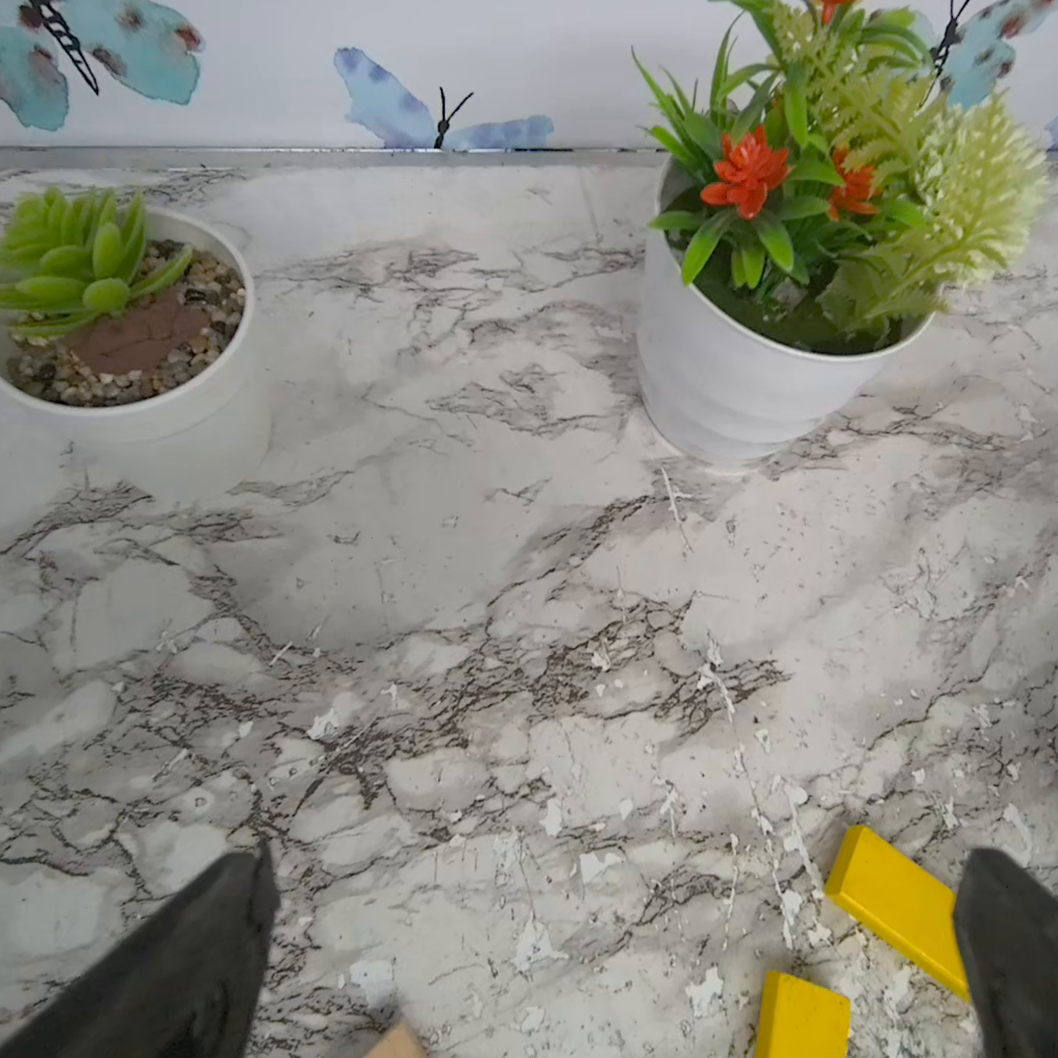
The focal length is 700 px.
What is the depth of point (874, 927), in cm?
28.3
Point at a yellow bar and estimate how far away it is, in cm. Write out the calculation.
Pixel: (884, 888)
Endpoints: (888, 942), (936, 879)
Span in the image = √((936 − 888)² + (942 − 879)²) = 79 px
Physical span ≈ 3.1 cm
Depth = focal length × physical span ÷ span in the image = 700 × 3.1 ÷ 79 = 27.5 cm
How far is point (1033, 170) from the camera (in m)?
0.26
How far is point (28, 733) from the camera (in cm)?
26.9
